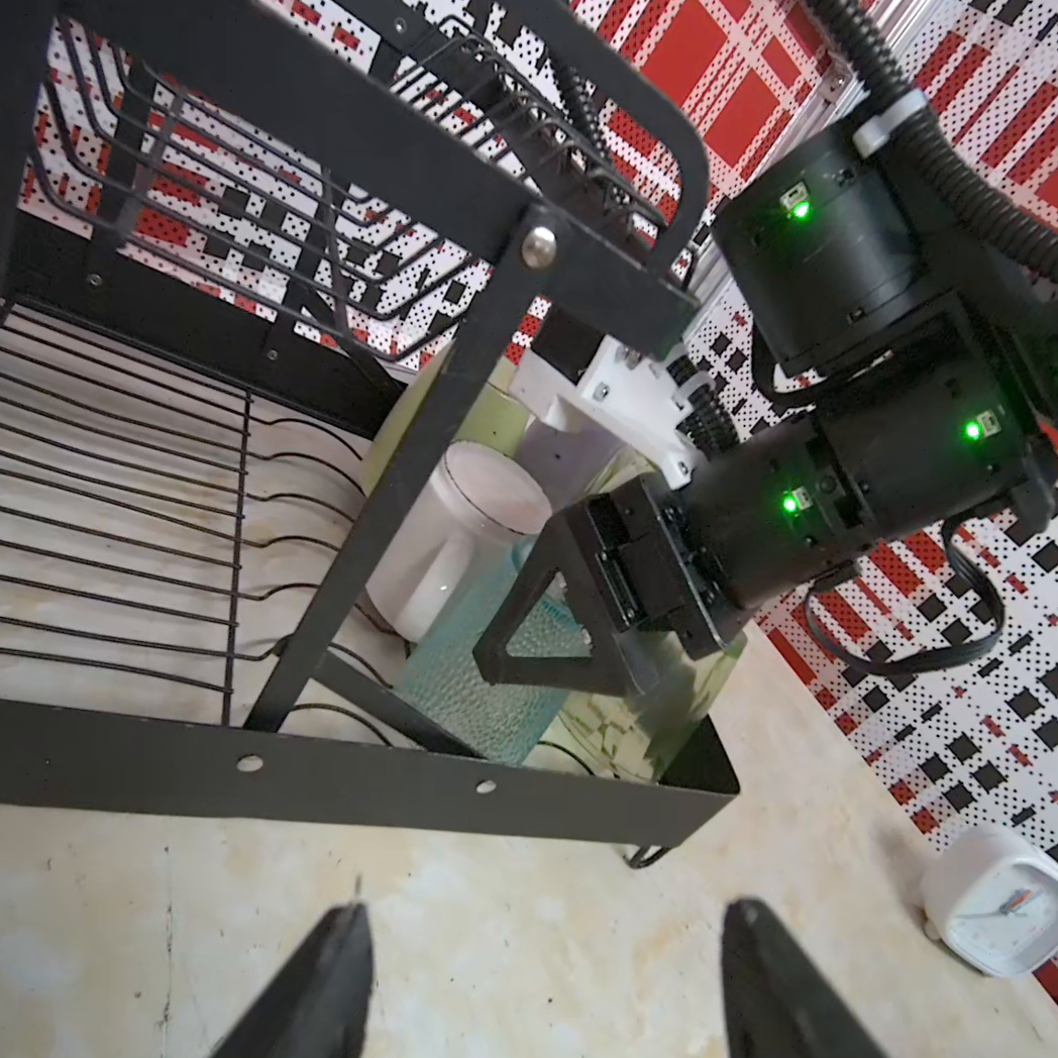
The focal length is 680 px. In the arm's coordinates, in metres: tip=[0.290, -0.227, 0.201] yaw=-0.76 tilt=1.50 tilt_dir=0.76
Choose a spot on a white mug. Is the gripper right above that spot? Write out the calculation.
White mug: at (453, 540)
Where the gripper would land: below the image
Offset right in the image ≈ 0.006 m
Offset up in the image ≈ 0.238 m
Image right, in the arm's axes = (cos(yaw), sin(yaw)) = (cos(-0.76), sin(-0.76)) = (0.725, -0.689)
Image up, in the arm's axes = (-sin(yaw), cos(yaw)) = (0.689, 0.725)
Move = offset right × image right + offset up × image up = 0.006 × (0.725, -0.689) + 0.238 × (0.689, 0.725) = (0.168, 0.168) m
Target = tip + move = (0.290, -0.227) + (0.168, 0.168) = (0.458, -0.059) m
Distance to move = √(0.168² + 0.168²) = 0.238 m
Lined up (within 0.02 m)? 0.238 ≥ 0.02, so no
